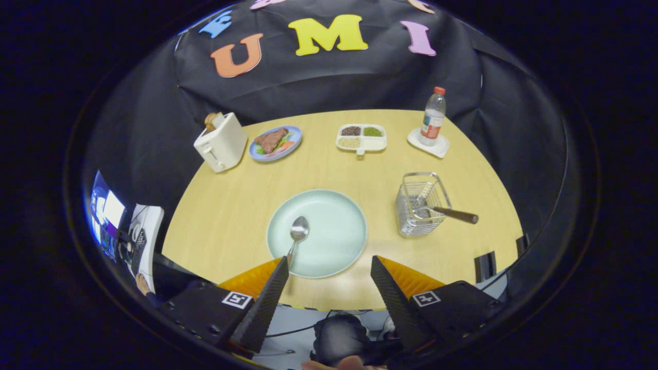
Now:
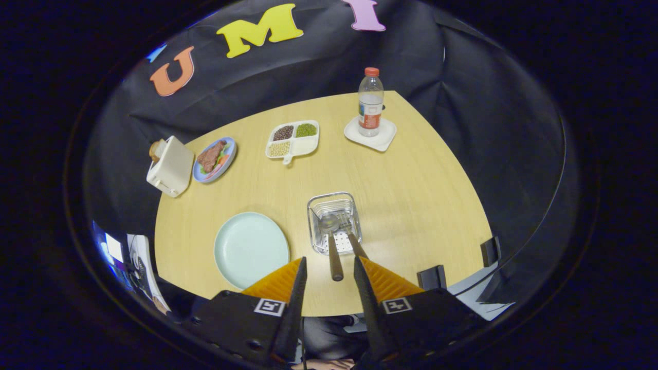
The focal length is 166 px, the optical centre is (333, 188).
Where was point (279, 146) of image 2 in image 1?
[350, 140]
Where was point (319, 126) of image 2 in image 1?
[385, 130]
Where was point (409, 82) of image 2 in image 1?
[452, 107]
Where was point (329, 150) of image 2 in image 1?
[395, 151]
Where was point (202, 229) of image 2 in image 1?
[248, 207]
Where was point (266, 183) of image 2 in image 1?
[337, 170]
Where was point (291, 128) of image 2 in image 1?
[358, 128]
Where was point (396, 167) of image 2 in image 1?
[451, 171]
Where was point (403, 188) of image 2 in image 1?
[458, 188]
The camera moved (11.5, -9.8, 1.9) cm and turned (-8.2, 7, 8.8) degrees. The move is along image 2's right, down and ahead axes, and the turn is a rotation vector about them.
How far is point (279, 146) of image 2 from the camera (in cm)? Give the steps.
Match in image 1: (350, 140)
Lens distortion: too large to triangulate
Estimated depth ≈ 44.2 cm
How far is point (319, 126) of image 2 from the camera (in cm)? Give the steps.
Match in image 1: (385, 130)
Lens distortion: too large to triangulate
Estimated depth ≈ 48.4 cm
